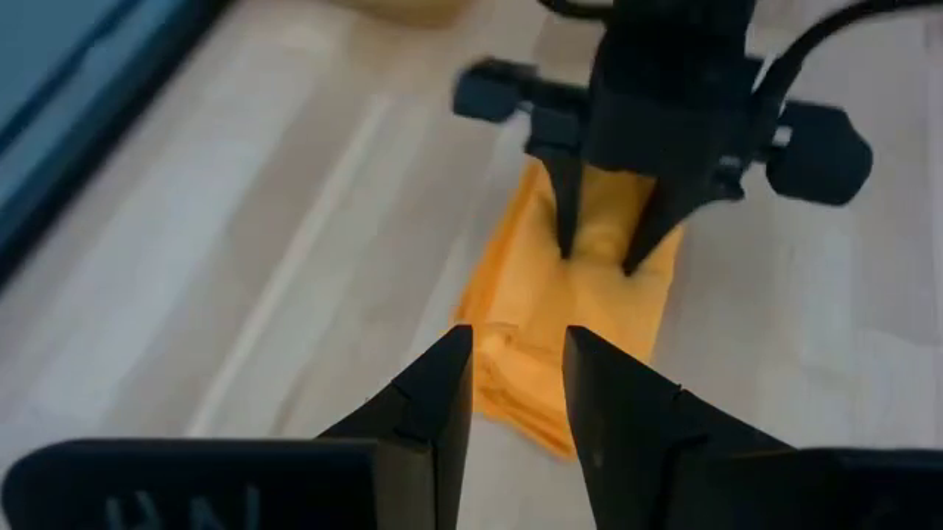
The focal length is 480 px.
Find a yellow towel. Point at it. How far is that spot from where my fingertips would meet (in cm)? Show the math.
Where the fingertips would meet: pixel (519, 353), depth ≈ 11.0 cm
Yellow towel: pixel (535, 293), depth ≈ 27.6 cm
Forward = object depth − fingertip depth = 27.6 − 11.0 = 16.6 cm
Right of the fingertips ≈ 2.5 cm
Down from the fingertips ≈ -0.5 cm
Distance = √(forward² + right² + down²) = √(16.6² + 2.5² + (-0.5)²) = 16.8 cm
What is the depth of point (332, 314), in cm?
27.5
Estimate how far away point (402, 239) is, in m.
0.29
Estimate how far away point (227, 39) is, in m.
0.36
